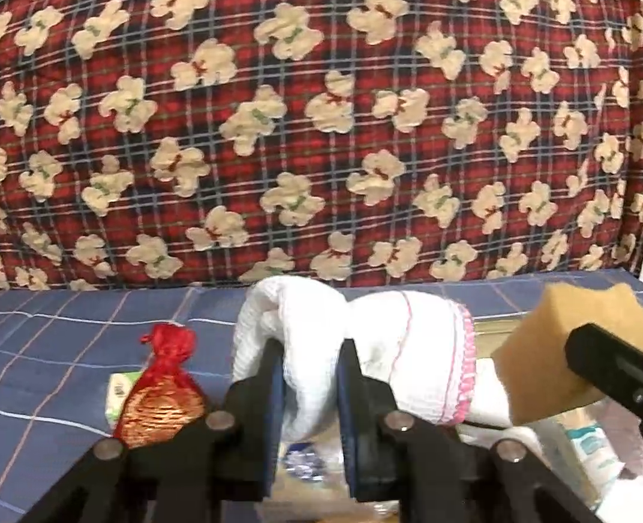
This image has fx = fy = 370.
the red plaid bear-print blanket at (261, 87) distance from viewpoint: 39 centimeters
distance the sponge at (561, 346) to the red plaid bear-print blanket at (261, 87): 39 centimeters
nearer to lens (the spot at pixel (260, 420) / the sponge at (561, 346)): the spot at pixel (260, 420)
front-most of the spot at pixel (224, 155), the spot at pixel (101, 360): the spot at pixel (101, 360)
